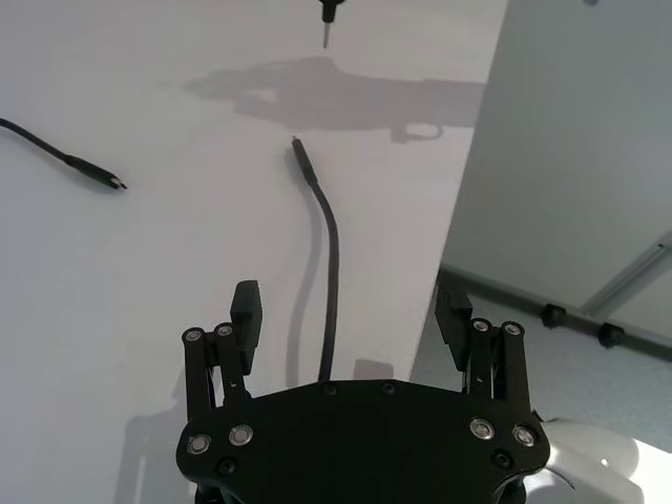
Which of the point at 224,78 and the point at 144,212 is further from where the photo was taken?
the point at 224,78

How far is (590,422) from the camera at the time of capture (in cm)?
100.6

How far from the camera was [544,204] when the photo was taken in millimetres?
870

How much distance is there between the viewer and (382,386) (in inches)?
4.60

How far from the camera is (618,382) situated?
3.489 feet

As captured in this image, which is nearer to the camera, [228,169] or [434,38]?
[228,169]

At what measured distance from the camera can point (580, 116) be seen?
0.704m

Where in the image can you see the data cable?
(335, 267)

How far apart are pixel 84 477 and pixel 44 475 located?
1.8 cm

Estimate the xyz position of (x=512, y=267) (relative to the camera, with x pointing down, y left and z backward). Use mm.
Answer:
(34, -457, -1059)

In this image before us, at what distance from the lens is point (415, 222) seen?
0.806 ft

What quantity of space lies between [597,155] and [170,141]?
2.491ft

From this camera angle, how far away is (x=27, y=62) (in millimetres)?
336

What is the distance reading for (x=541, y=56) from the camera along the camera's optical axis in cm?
65.4

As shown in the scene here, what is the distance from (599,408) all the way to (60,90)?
1.239 meters

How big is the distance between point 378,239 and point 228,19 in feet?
0.945

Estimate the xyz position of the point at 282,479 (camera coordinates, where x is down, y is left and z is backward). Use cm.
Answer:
(5.2, 1.2, -9.4)

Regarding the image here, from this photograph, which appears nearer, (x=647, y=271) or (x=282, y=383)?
(x=282, y=383)
